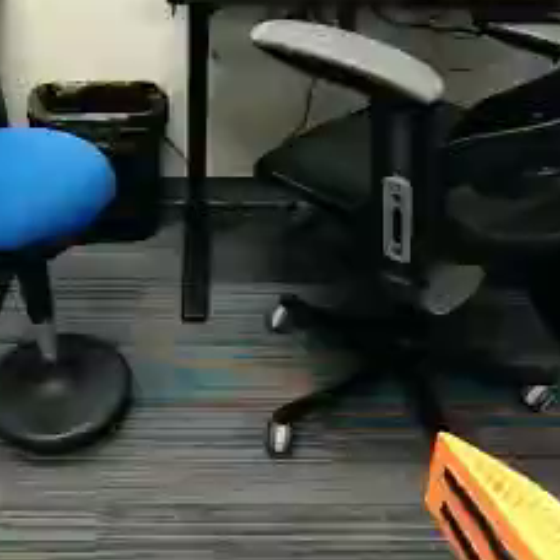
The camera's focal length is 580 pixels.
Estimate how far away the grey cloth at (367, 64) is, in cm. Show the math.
True size ≈ 24.4 cm
Opposite edges: (259, 27), (444, 92)
Size in pixels = sqrt((444 - 259)^2 + (92 - 27)^2) = 196 px
Depth = focal length * true size / size in pixels = 580 * 24.4 / 196 = 72.2 cm
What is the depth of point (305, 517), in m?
1.078
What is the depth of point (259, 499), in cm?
110.9
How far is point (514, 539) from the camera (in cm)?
13.2
